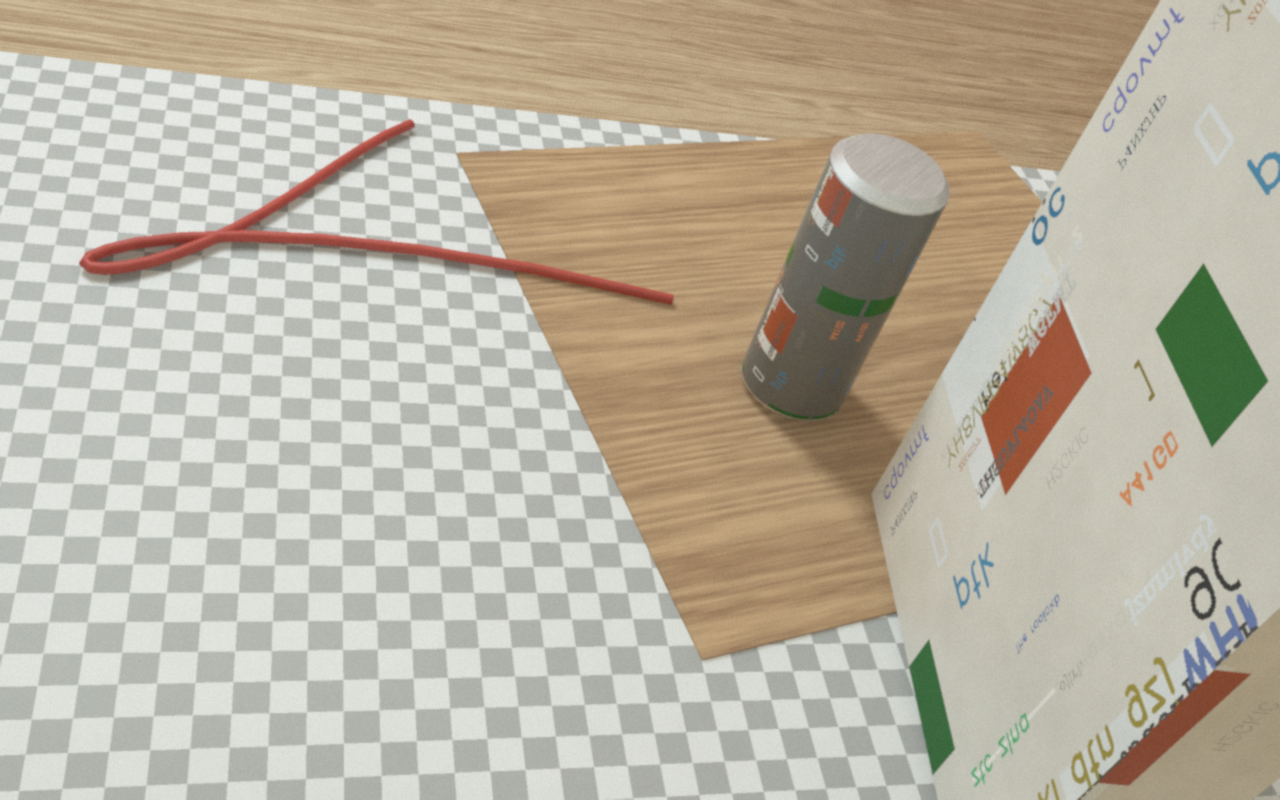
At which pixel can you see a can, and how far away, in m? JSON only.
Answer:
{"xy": [843, 274], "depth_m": 0.530}

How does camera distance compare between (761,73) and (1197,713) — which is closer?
(1197,713)

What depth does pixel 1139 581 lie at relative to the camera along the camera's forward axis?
36.7cm

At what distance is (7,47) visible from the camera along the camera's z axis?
1750 mm

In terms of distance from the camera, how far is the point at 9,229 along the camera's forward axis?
0.559m

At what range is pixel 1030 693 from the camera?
416 mm

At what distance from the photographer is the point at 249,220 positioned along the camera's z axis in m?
0.593

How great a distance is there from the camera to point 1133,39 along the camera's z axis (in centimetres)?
271.9

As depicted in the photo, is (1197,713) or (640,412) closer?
(1197,713)

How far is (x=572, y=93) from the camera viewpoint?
202.2cm

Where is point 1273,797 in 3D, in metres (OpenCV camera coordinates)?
(0.260, 0.163, 0.511)

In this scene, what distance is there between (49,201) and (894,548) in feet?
1.369

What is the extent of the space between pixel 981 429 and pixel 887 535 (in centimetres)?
9.0

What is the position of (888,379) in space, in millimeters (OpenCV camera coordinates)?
(127, -10, 634)

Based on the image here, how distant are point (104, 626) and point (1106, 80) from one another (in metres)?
2.504

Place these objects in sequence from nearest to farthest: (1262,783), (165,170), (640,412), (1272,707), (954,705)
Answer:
(1272,707)
(1262,783)
(954,705)
(640,412)
(165,170)

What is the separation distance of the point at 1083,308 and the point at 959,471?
9.6 cm

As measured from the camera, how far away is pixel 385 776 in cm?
42.5
